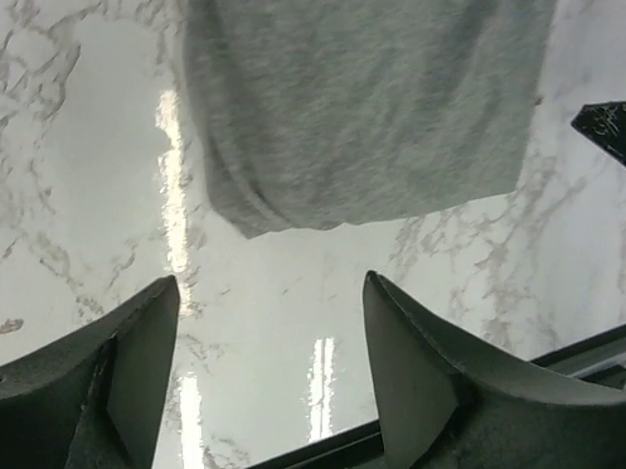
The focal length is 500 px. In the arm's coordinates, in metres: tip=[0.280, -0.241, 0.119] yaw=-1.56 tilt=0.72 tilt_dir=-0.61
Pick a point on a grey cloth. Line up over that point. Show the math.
Grey cloth: at (363, 58)
Spot straight below the gripper: (172, 206)
Error right in the picture ≈ 0.085 m
Error up in the picture ≈ 0.068 m
Picture right, in the arm's axes = (cos(yaw), sin(yaw)) = (cos(-1.56), sin(-1.56)) = (0.011, -1.000)
Picture up, in the arm's axes = (-sin(yaw), cos(yaw)) = (1.000, 0.011)
Move = error right × picture right + error up × picture up = 0.085 × (0.011, -1.000) + 0.068 × (1.000, 0.011) = (0.069, -0.084) m
Goal = tip + move = (0.280, -0.241) + (0.069, -0.084) = (0.349, -0.325) m
Distance to move = √(0.069² + (-0.084)²) = 0.109 m
Lined up before the move (within 0.02 m)? 0.109 ≥ 0.02, so no
